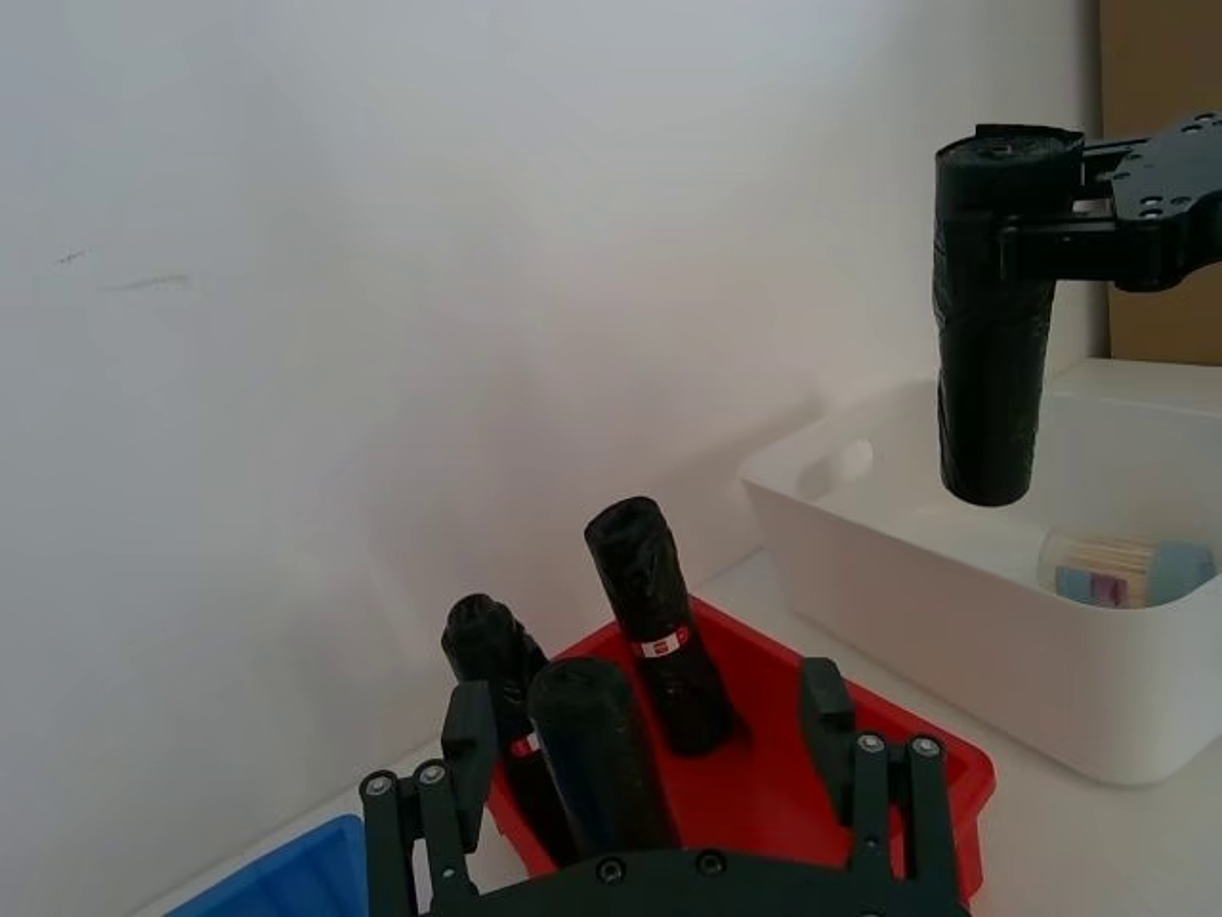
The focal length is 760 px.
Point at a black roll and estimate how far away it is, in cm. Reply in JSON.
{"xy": [1012, 170], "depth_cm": 25.6}
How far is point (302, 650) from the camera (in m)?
0.489
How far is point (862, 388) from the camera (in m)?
0.688
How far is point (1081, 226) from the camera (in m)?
0.247
